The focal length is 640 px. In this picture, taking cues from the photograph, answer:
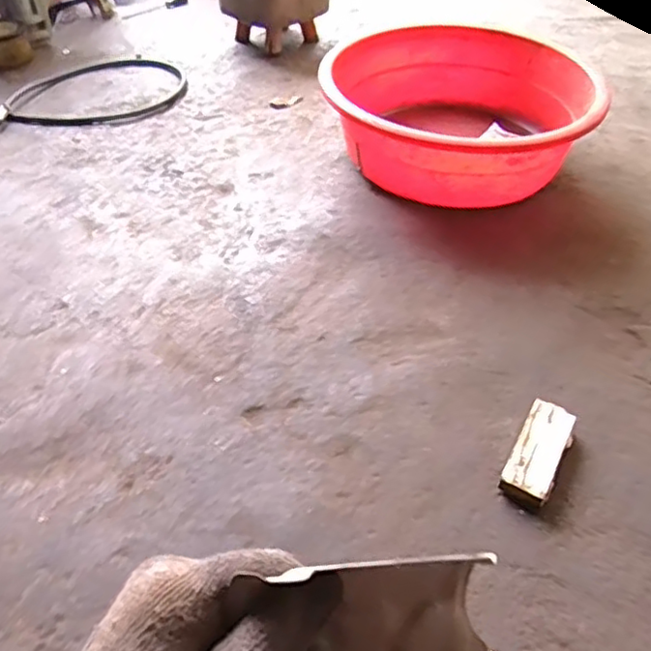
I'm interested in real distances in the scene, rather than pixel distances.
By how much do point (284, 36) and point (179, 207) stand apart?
86.6 cm

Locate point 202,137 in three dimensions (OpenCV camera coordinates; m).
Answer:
(-0.288, -0.440, 1.511)

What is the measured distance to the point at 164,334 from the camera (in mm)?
1057

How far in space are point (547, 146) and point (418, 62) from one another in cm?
56.2

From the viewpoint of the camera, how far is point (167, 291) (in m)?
1.125

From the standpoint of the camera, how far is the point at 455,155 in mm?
1203

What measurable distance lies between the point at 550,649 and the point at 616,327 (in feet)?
1.754

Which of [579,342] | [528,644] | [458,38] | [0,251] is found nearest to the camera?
[528,644]

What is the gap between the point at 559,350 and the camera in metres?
1.012

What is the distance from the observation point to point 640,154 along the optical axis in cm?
143.3

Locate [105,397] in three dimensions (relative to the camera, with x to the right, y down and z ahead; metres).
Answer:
(-0.325, 0.106, 0.955)

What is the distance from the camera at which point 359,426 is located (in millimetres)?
924

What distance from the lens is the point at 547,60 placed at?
1.439 meters

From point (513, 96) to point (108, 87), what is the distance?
40.33 inches

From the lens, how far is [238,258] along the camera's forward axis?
1.187 metres

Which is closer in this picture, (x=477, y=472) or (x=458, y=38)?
(x=477, y=472)

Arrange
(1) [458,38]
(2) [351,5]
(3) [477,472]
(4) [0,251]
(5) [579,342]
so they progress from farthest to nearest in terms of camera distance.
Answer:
(2) [351,5] > (1) [458,38] > (4) [0,251] > (5) [579,342] > (3) [477,472]

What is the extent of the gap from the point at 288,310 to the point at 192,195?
414 mm

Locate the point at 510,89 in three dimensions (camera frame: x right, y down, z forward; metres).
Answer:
(0.442, -0.565, 1.541)

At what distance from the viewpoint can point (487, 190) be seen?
1.233 meters

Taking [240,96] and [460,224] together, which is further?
[240,96]

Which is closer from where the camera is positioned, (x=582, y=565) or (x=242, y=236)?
(x=582, y=565)

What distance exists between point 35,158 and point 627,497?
1354 millimetres
